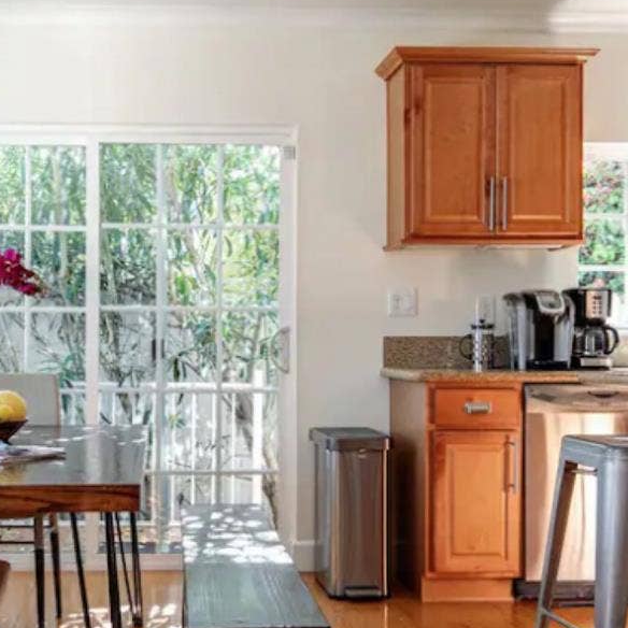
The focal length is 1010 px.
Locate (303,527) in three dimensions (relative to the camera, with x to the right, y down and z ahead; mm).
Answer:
(-46, 951, 4467)

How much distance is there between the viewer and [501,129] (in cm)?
421

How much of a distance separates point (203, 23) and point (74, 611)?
8.38ft

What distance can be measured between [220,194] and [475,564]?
76.1 inches

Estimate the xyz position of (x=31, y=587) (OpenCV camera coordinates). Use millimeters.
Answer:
(-1148, 1114, 4007)

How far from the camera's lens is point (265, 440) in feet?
14.9

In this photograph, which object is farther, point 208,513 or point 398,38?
point 398,38

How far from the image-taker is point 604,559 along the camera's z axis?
2425mm

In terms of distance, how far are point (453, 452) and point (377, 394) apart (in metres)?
0.70

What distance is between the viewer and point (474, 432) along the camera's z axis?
12.8 feet

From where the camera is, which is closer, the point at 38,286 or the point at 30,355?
the point at 38,286

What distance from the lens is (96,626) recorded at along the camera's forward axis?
351 centimetres

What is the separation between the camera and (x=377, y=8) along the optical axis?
450 cm

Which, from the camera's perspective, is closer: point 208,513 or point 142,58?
point 208,513

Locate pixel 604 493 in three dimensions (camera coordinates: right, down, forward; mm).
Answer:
(696, 431, 2458)

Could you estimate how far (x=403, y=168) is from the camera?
4261 millimetres

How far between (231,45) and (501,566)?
8.19 ft

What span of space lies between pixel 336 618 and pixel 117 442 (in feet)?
4.47

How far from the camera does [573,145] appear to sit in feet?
14.0

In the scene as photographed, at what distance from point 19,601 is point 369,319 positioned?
1903 mm

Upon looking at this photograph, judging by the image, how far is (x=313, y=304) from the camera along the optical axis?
4501 mm
